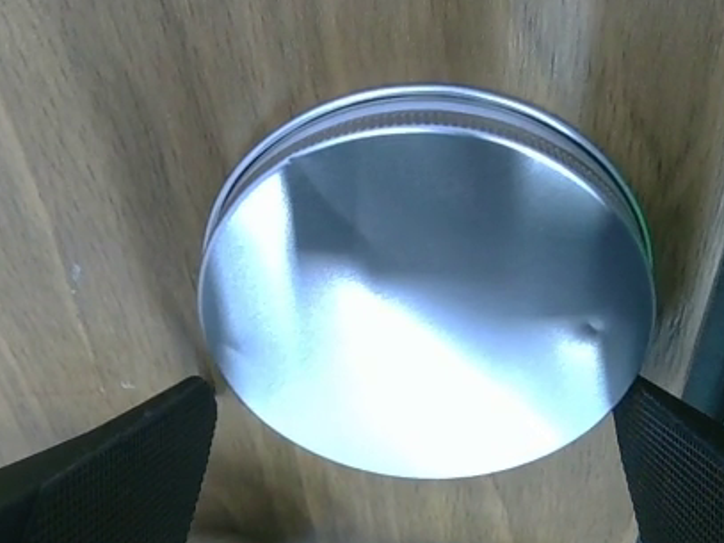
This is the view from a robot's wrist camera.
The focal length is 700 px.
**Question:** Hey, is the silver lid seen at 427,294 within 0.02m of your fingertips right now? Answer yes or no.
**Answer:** no

